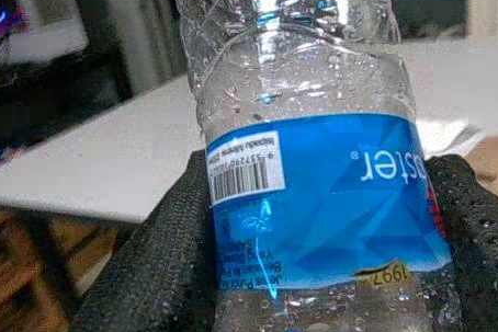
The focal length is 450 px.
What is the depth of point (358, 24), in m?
0.083
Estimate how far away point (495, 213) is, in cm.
7.3
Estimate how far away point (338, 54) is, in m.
0.078
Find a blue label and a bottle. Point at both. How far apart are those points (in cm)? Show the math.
Blue label: at (323, 198), depth ≈ 6.8 cm
Bottle: at (338, 302), depth ≈ 6.7 cm
Gap in the image plane ≈ 1.6 cm
Depth gap = 6.8 - 6.7 = 0.1 cm
Straight-line distance = sqrt(gap in the image plane^2 + depth gap^2) = sqrt(1.6^2 + 0.1^2) = 1.6 cm
